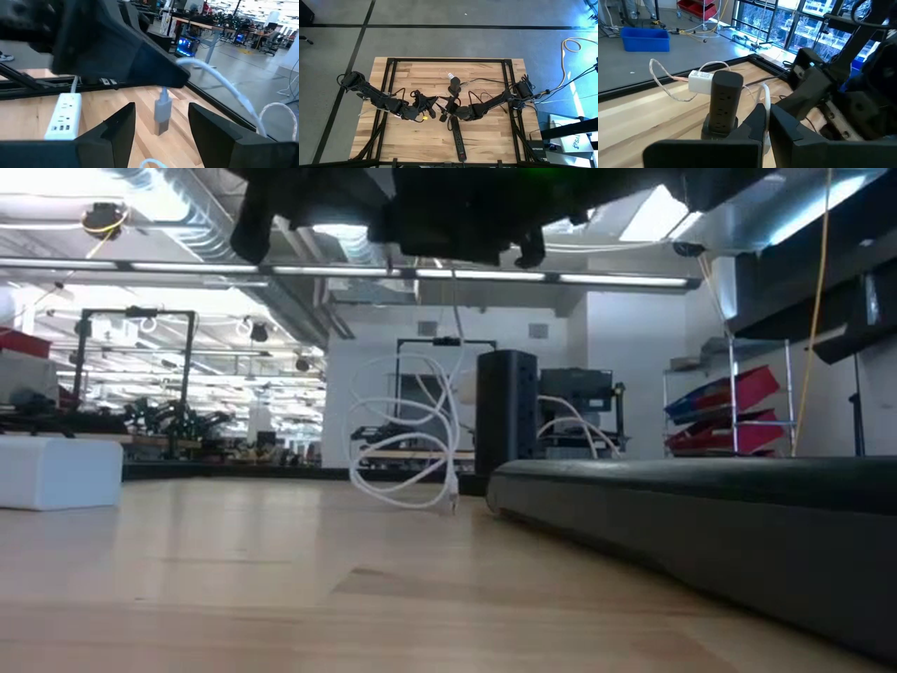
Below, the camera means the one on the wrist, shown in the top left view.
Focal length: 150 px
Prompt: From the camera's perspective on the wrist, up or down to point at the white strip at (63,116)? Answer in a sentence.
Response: In the gripper's camera frame, the direction toward the white strip at (63,116) is down.

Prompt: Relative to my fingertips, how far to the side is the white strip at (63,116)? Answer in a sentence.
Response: The lateral shift required before the jaws line up with the white strip at (63,116) is 183 millimeters left.

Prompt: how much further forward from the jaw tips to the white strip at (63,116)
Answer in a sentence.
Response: Looking down the gripper's axis, the fingertips are behind the white strip at (63,116) by 164 millimeters.

